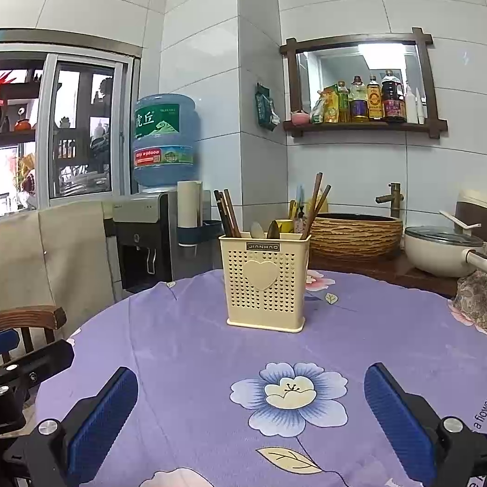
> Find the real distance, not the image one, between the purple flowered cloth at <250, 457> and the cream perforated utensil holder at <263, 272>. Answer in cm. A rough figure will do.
Approx. 28 cm.
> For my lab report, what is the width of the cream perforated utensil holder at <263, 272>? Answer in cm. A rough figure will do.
Approx. 13 cm.
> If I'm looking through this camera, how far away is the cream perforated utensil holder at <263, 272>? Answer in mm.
Approx. 446 mm.
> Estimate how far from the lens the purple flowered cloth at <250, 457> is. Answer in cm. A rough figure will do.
Approx. 23 cm.
